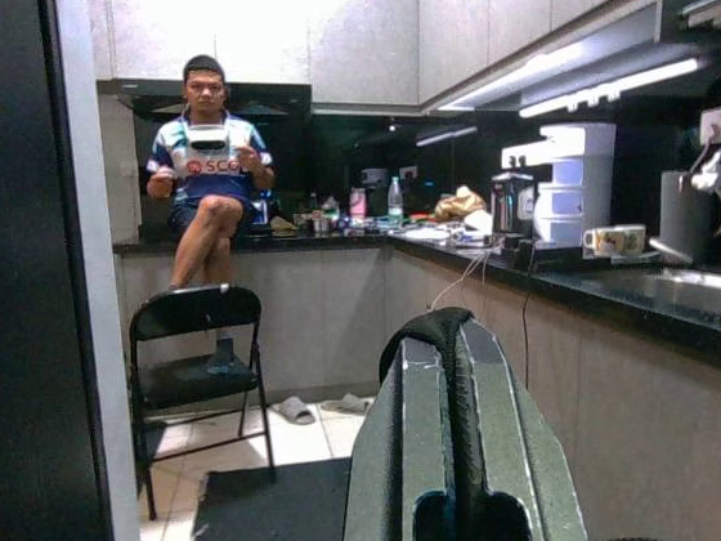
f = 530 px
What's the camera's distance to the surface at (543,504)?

It's about 66 millimeters away.

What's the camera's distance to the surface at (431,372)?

It's about 84 millimeters away.

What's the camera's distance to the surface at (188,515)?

It's about 1439 millimeters away.

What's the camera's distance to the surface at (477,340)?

It's about 92 millimeters away.

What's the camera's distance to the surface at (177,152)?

It's about 1799 millimeters away.

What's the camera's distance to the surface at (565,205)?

It's about 1458 millimeters away.

